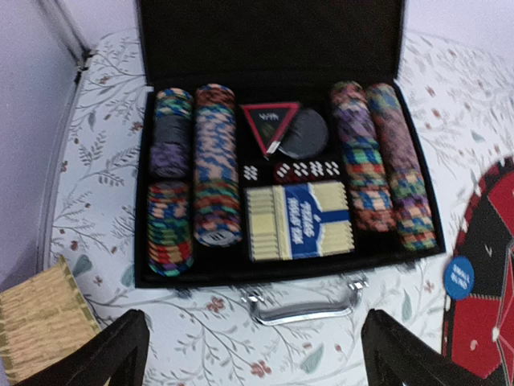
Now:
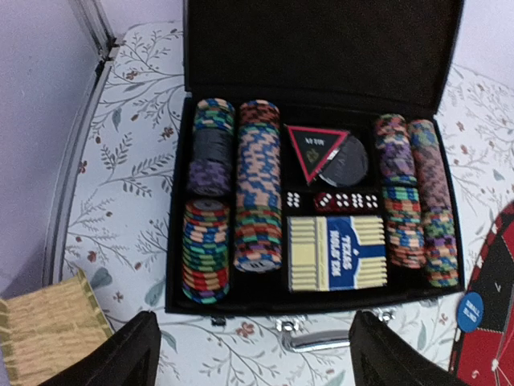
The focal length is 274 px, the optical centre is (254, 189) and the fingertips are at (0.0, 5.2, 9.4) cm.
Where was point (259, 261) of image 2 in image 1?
[216, 231]
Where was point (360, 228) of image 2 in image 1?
[319, 194]
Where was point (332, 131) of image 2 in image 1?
[283, 104]
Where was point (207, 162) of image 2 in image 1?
[165, 144]
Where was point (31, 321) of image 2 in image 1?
[22, 310]
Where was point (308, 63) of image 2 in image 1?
[257, 45]
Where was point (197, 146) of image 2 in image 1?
[157, 132]
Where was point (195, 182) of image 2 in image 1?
[155, 163]
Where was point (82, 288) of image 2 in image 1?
[63, 272]
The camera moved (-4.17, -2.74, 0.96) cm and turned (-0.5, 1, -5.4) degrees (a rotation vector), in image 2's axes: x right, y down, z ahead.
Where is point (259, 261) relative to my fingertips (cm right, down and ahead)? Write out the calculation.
In image 1: (216, 231)
Lens distortion: small
Without the rotation = (216, 231) rotated by (0.5, -1, 5.4) degrees = (207, 225)
Parallax in x = 207 - 259 = -52 px
Pixels from centre = 207 - 254 = -47 px
Depth = (focal length * move right - pixels from centre * move ahead) / parallax = (274 * (-4.17) - (-47) * 0.96) / (-52) = (-1142.58 - (-45.12)) / (-52) = -1097.46 / (-52) = 21.1 cm
Right of the camera = (x - centre x) * depth / focal length = (259 - 254) * 21.1 / 274 = 0.4 cm
Down from the camera = (y - centre y) * depth / focal length = (261 - 189) * 21.1 / 274 = 5.5 cm
Offset = (right, down, depth) - fingertips = (0.4, 5.5, 21.1) - (0.0, 5.2, 9.4) = (0.4, 0.3, 11.7) cm
If I closed now, would that point be between the fingertips? no
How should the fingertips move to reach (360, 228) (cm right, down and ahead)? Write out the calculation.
In image 1: (319, 194)
Lens distortion: too large to triangulate
Depth by eye ~ 23.6 cm
Right of the camera ~ 9.6 cm
Down from the camera ~ 3.6 cm
Offset = (right, down, depth) - fingertips = (9.6, 3.6, 23.6) - (0.0, 5.2, 9.4) = (9.6, -1.6, 14.2) cm
If I closed now, would that point be between the fingertips? no
